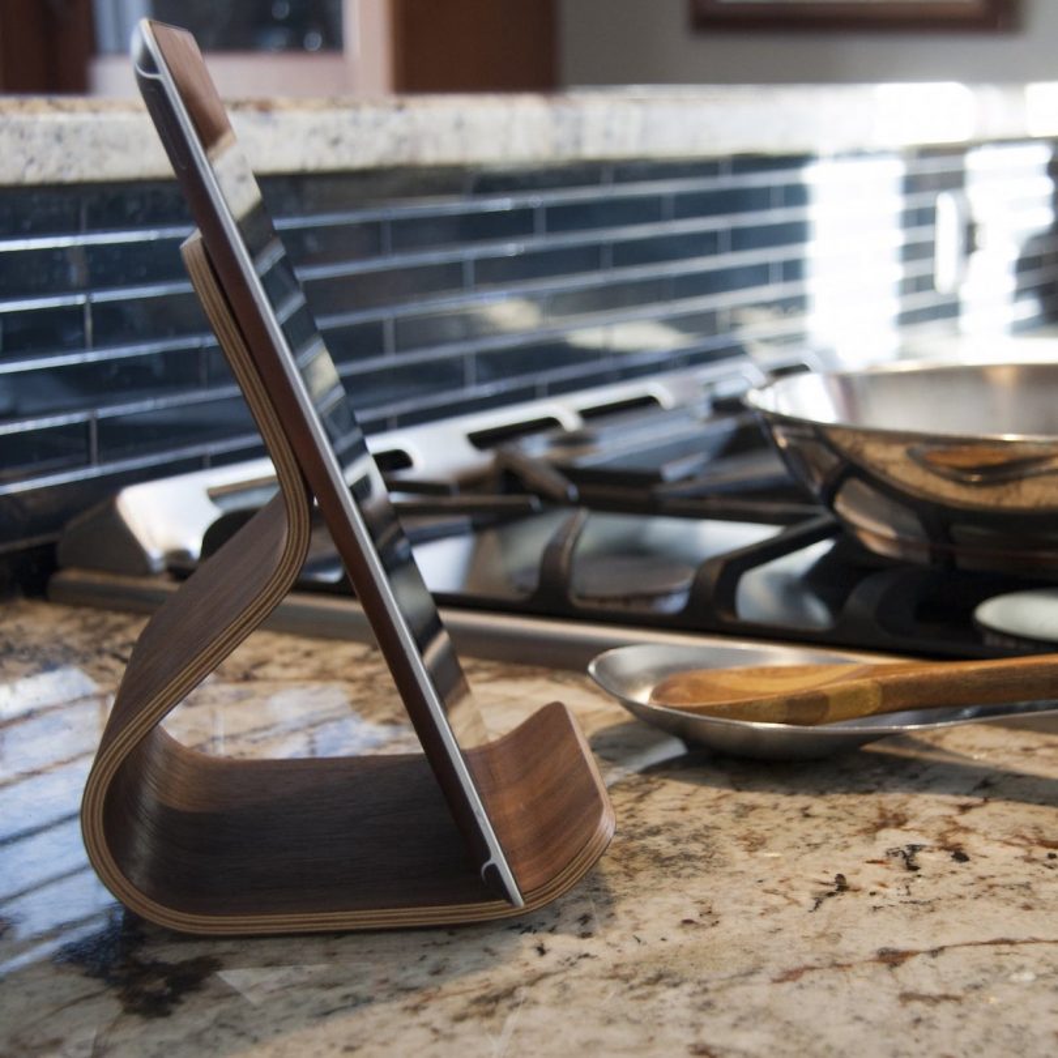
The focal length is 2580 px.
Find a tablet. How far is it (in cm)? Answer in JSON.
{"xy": [321, 425], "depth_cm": 66.8}
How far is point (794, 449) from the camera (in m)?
0.975
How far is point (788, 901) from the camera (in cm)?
71.9
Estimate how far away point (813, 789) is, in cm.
80.0
